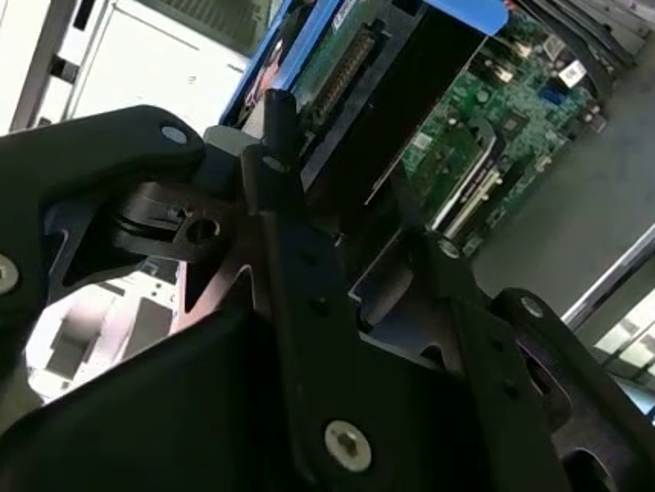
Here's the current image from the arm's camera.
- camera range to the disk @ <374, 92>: 0.13 m
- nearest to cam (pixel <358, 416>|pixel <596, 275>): pixel <358, 416>
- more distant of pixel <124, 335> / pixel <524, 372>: pixel <124, 335>
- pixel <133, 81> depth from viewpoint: 0.29 m
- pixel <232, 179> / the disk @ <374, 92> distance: 0.04 m
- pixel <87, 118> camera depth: 0.10 m
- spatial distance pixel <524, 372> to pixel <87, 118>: 0.08 m
